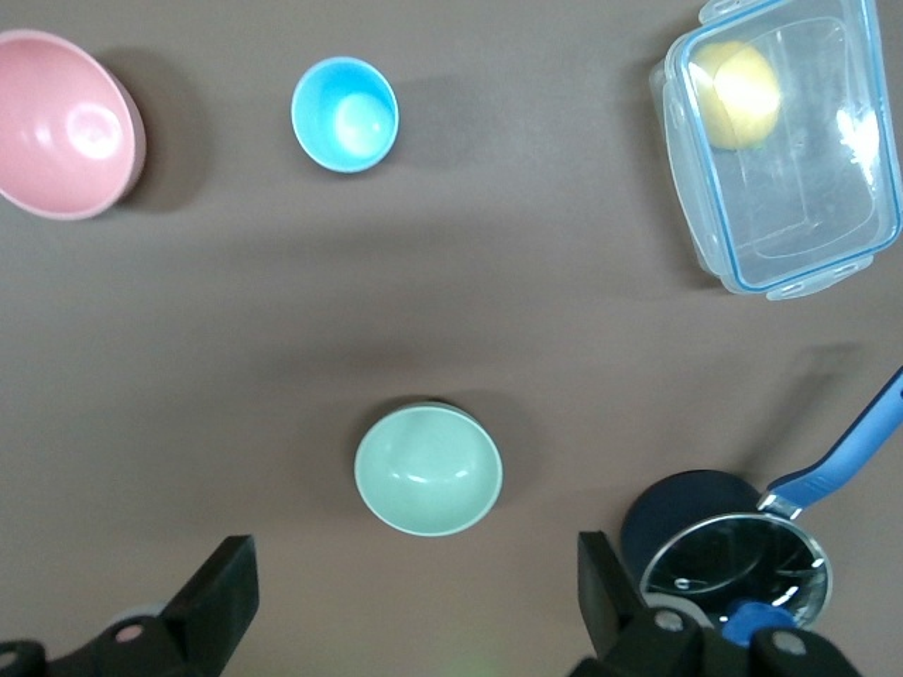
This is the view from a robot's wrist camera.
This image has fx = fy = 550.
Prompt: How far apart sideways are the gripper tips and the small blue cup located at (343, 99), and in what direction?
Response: left 3.1 in

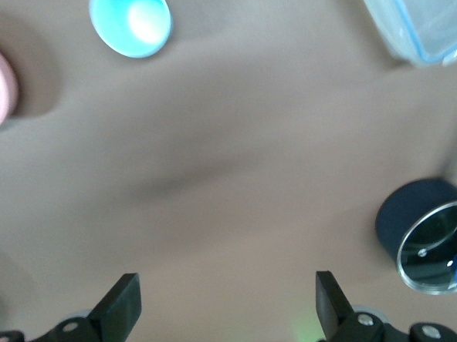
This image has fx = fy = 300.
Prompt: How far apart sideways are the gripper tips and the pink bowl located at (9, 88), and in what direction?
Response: left 11.0 in

